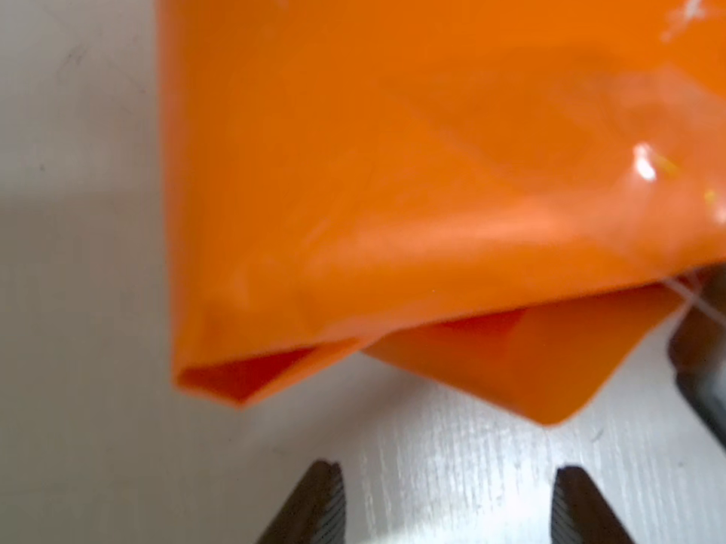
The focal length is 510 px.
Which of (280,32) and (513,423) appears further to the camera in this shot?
(513,423)

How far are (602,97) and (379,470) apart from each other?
0.101m

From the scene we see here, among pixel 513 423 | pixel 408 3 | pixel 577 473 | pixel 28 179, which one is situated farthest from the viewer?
pixel 513 423

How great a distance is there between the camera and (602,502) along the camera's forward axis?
0.082 m

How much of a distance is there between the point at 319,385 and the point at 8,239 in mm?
69

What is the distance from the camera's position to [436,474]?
133mm

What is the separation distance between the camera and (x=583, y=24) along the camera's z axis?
0.055 meters

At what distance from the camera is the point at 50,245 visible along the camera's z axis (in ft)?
0.380

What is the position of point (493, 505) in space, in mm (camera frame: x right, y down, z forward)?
(35, 56, 135)

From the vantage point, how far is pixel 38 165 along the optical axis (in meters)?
0.114

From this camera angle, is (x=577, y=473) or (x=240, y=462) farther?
(x=240, y=462)

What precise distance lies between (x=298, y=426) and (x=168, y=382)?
3.0 cm

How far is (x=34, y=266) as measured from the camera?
116mm

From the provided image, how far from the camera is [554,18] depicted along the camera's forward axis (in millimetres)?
55

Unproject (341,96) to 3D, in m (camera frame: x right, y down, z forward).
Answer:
(-0.002, -0.019, 0.059)

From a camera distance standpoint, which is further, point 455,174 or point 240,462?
point 240,462

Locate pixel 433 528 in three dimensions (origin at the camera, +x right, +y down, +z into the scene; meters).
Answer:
(0.019, 0.059, 0.133)

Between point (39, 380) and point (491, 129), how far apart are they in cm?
10.6

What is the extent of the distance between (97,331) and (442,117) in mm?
92

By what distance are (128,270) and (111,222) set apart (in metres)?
0.010

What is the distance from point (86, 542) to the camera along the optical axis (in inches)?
4.76

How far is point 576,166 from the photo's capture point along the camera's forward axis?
57 mm

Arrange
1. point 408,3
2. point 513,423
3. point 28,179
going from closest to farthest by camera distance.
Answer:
point 408,3, point 28,179, point 513,423
